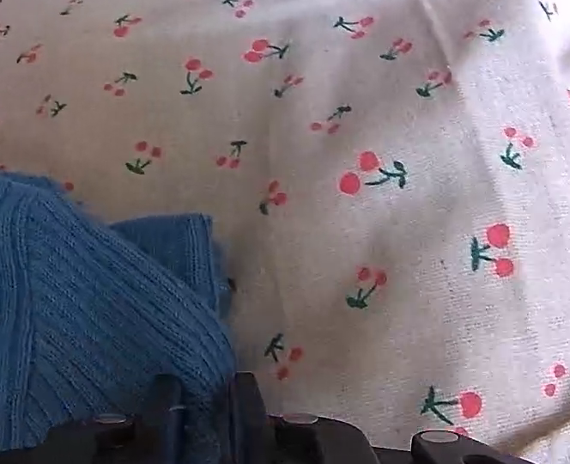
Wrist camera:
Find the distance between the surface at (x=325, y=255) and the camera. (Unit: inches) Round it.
7 inches

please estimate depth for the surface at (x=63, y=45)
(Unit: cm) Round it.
26 centimeters

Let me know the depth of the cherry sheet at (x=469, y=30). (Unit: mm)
195 millimeters

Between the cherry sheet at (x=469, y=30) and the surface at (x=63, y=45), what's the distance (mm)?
172 millimeters

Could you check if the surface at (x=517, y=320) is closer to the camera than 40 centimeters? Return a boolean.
true

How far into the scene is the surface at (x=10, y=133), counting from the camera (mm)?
240 millimeters

